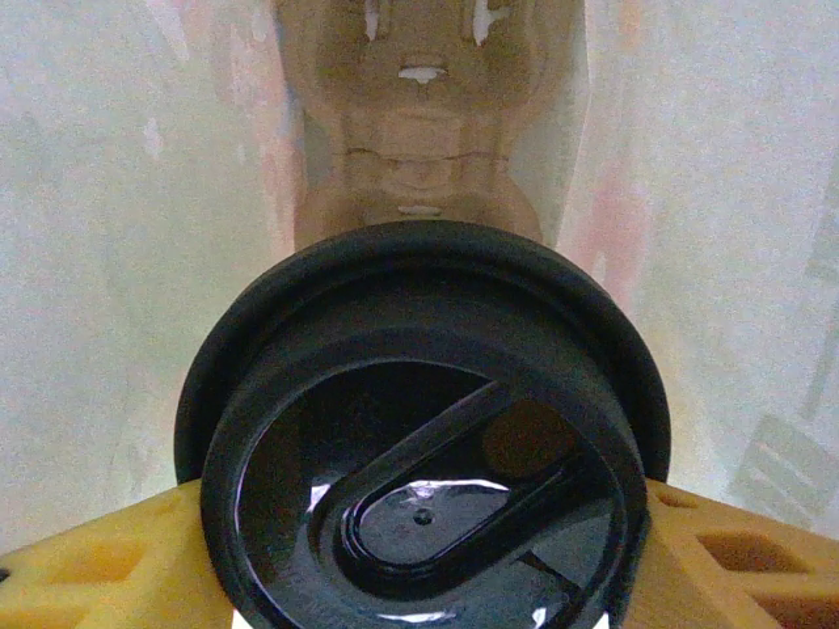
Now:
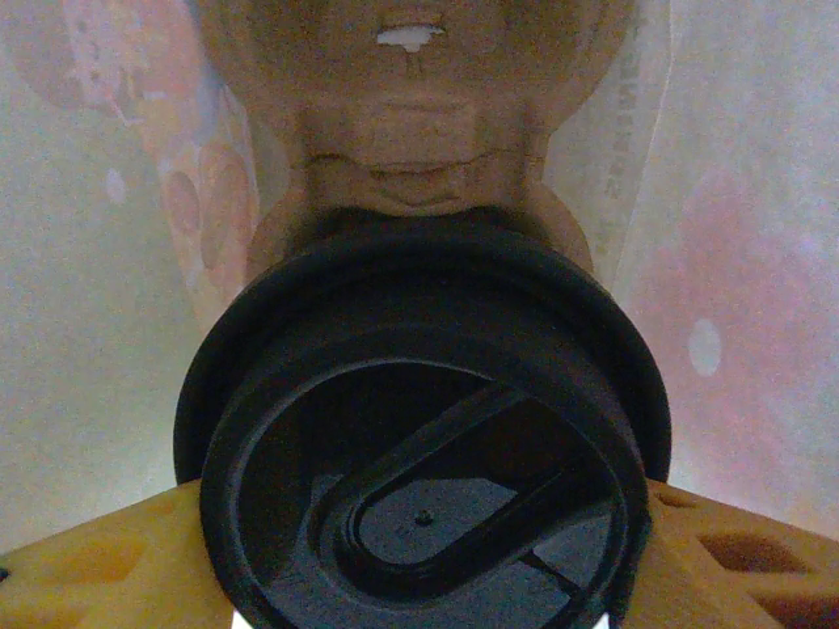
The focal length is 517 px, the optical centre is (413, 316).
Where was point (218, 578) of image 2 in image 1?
on the gripper
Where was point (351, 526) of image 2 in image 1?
moved
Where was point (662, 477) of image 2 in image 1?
on the gripper
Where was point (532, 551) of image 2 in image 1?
moved
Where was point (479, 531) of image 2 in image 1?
moved
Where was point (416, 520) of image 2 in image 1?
moved
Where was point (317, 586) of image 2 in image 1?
moved
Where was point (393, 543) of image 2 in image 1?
moved
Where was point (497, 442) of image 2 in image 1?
moved
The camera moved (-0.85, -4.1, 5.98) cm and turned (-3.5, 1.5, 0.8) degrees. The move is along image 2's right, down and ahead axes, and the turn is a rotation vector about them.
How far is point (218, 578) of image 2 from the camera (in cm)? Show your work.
In image 1: it moves with the camera, so can't triangulate
Estimated depth ~ 8.4 cm
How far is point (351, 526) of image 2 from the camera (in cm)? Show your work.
In image 1: it moved, so can't triangulate
Estimated depth ~ 8.4 cm
